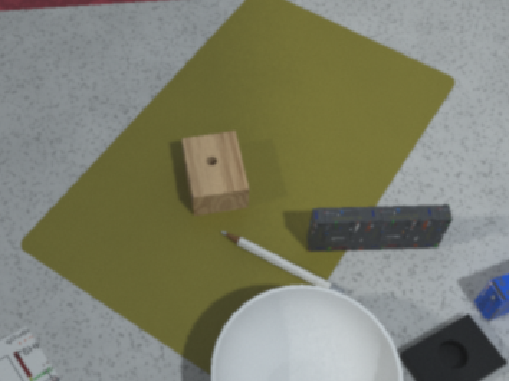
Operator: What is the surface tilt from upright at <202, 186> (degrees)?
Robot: 90
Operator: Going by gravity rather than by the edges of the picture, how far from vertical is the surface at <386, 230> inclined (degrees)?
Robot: 0
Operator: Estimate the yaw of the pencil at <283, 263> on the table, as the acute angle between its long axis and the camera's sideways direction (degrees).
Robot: 29
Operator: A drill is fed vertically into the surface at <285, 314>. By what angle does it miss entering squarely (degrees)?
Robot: 60
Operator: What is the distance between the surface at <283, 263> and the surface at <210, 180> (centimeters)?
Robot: 10.7
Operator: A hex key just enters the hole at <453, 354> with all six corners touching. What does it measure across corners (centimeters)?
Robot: 2.6
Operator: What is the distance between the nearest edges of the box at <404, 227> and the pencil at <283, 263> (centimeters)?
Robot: 2.1
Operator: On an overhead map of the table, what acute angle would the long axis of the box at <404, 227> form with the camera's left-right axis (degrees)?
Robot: 3
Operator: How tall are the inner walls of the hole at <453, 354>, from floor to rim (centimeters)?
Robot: 1.1
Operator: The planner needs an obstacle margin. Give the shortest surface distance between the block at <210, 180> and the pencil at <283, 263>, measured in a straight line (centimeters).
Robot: 2.5
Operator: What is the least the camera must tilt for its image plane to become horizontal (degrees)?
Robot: 32
